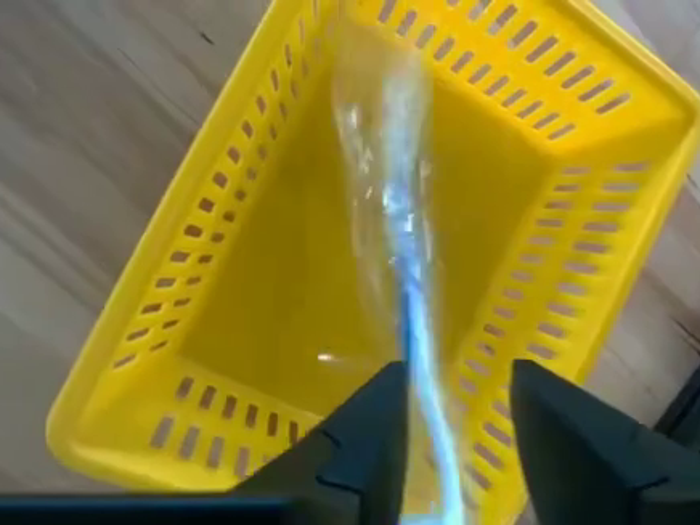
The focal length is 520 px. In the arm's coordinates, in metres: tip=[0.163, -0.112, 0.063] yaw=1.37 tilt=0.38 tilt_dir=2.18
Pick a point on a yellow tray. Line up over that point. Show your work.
Yellow tray: pixel (151, 347)
Spot straight below the gripper: (394, 324)
Error right in the image: about -0.070 m
Error up in the image: about 0.001 m
Image right, in the arm's axes = (cos(yaw), sin(yaw)) = (cos(1.37), sin(1.37)) = (0.199, 0.980)
Image up, in the arm's axes = (-sin(yaw), cos(yaw)) = (-0.980, 0.199)
Move = error right * image right + error up * image up = -0.070 * (0.199, 0.980) + 0.001 * (-0.980, 0.199) = (-0.015, -0.068) m
Target = tip + move = (0.163, -0.112) + (-0.015, -0.068) = (0.148, -0.180) m
Length of the move = sqrt((-0.015)^2 + (-0.068)^2) = 0.070 m
Lined up before the move (within 0.02 m)? 0.070 >= 0.02, so no
